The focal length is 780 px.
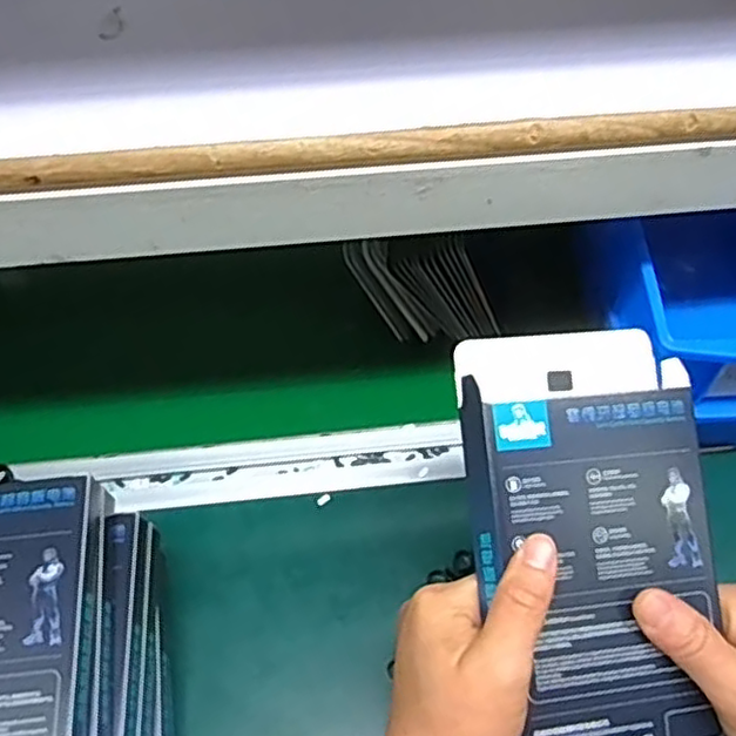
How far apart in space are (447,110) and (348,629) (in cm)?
27.5

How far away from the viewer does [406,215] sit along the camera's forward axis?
350 millimetres

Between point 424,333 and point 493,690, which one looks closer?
point 493,690

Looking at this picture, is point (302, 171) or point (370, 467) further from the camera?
point (370, 467)

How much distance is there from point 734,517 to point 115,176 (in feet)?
1.320

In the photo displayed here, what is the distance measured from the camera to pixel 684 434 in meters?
0.334

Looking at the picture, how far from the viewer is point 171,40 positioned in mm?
359

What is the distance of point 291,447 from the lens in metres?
0.514

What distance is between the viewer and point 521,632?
29.1 cm

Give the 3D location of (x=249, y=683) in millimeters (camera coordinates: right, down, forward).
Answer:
(-65, 172, 414)

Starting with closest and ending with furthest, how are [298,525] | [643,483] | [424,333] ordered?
1. [643,483]
2. [298,525]
3. [424,333]

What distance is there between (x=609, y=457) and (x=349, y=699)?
19.6 cm

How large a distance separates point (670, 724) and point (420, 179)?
0.256m

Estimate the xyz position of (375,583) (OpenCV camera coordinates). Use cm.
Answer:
(0.4, 12.6, 44.5)

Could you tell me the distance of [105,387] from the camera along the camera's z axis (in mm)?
598

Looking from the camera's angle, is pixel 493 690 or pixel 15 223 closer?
pixel 493 690

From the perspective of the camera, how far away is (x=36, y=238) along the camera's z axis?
34.4 cm

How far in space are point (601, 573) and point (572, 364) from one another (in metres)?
0.094

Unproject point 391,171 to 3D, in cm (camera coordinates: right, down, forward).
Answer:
(1.0, -8.2, 33.5)

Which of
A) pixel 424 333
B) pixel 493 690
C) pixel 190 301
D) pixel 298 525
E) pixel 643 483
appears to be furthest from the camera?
pixel 190 301

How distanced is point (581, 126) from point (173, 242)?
18.3 centimetres

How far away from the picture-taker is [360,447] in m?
0.508

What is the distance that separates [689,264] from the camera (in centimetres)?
50.0
